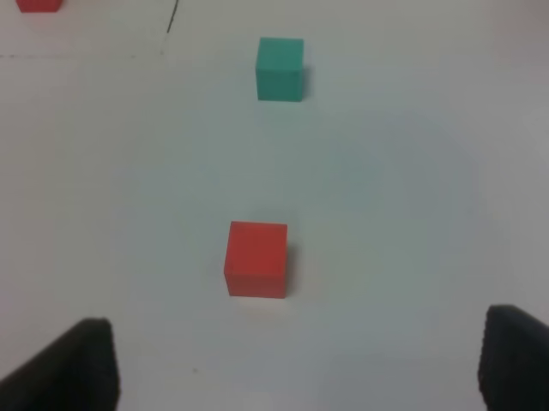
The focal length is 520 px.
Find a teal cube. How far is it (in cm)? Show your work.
Pixel: (280, 69)
Endpoints: (280, 38), (280, 100)
Size in pixels = 100 − 38 = 62 px
True size ≈ 5.5 cm
Depth = focal length × true size / size in pixels = 520 × 5.5 / 62 = 46.1 cm
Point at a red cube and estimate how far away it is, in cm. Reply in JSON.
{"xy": [256, 259], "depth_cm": 35.3}
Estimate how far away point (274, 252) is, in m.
0.355
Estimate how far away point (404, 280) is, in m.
0.386
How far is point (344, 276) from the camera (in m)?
0.389
